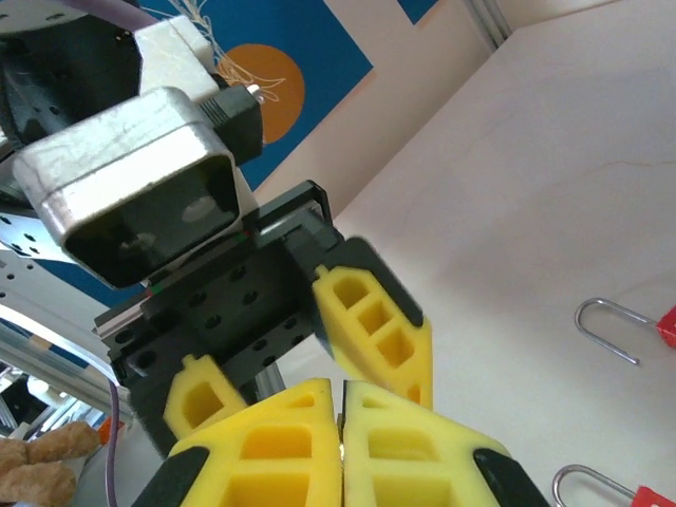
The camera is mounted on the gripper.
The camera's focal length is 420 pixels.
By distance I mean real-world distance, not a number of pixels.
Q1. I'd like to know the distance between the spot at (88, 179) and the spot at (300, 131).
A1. 691mm

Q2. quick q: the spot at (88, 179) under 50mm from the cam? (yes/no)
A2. no

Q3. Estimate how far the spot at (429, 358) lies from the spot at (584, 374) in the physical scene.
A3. 216mm

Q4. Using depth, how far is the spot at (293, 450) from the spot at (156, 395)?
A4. 68mm

